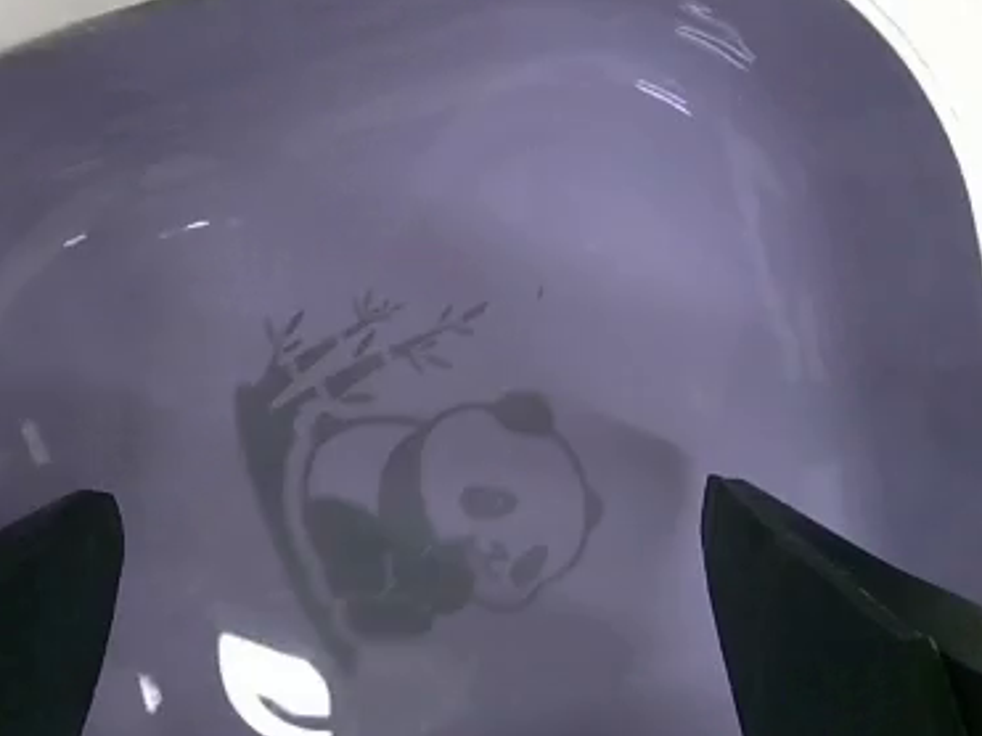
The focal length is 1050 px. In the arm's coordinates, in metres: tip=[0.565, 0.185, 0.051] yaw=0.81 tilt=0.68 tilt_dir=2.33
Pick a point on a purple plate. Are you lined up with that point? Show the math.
Purple plate: pixel (390, 181)
Where the gripper would land if lowered straight down: (410, 467)
Error right in the picture ≈ -0.002 m
Error up in the picture ≈ 0.045 m
Picture right, in the arm's axes = (cos(yaw), sin(yaw)) = (cos(0.81), sin(0.81)) = (0.689, 0.724)
Picture up, in the arm's axes = (-sin(yaw), cos(yaw)) = (-0.724, 0.689)
Move = error right × picture right + error up × picture up = -0.002 × (0.689, 0.724) + 0.045 × (-0.724, 0.689) = (-0.034, 0.030) m
Goal = tip + move = (0.565, 0.185) + (-0.034, 0.030) = (0.531, 0.215) m
Distance to move = √((-0.034)² + 0.030²) = 0.045 m
Lined up (within 0.02 m)? 0.045 ≥ 0.02, so no
